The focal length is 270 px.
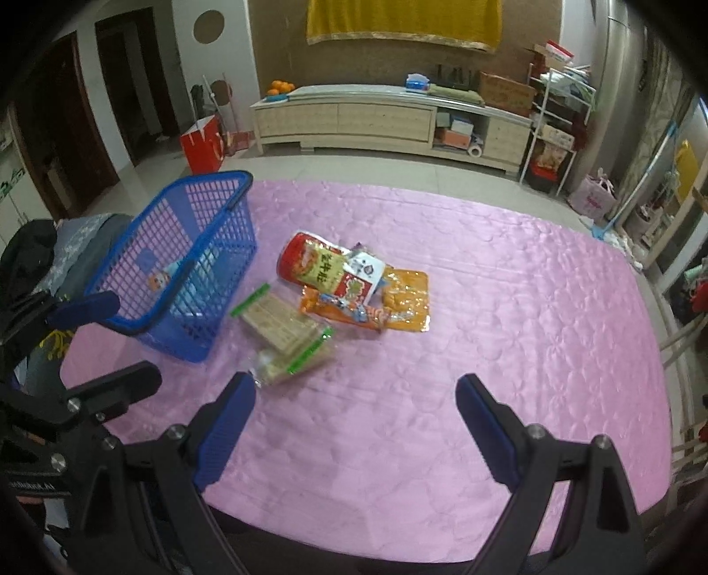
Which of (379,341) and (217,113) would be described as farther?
(217,113)

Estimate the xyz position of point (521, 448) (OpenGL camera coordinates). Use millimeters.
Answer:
(50, -44, -61)

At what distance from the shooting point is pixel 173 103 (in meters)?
2.040

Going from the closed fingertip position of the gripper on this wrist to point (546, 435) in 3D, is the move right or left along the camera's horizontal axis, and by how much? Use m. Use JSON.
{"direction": "right", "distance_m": 0.060}

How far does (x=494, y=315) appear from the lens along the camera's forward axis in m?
0.324

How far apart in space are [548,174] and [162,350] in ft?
6.118

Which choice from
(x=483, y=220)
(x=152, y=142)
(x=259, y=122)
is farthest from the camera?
(x=152, y=142)

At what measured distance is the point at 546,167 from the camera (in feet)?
3.828

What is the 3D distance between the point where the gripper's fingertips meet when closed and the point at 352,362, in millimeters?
168

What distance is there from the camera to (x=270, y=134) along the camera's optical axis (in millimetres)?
1430

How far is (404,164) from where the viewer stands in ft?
4.528

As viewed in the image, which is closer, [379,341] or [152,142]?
[379,341]

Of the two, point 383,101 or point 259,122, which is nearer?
point 383,101

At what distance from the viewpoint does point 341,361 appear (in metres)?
0.295

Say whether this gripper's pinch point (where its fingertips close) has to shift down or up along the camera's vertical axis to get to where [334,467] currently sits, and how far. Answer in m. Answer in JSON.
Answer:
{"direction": "down", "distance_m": 0.126}

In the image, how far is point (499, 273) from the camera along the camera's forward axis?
36.4 centimetres

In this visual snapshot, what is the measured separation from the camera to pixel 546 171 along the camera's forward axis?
1184 mm

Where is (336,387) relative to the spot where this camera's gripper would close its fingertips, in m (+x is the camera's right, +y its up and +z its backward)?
(-0.020, -0.056, -0.149)

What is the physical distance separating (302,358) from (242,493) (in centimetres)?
16.3

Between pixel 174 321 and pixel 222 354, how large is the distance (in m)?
0.091

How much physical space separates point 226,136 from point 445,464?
2.178 meters

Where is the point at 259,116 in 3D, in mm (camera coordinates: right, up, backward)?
(-587, 1144, -1320)

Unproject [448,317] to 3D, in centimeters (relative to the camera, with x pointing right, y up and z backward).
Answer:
(11.7, -2.2, -32.4)

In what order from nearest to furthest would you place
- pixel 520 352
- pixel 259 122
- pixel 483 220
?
pixel 520 352 < pixel 483 220 < pixel 259 122

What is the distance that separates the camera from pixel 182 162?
1684mm

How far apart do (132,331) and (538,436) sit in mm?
279

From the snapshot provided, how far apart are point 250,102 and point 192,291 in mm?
2031
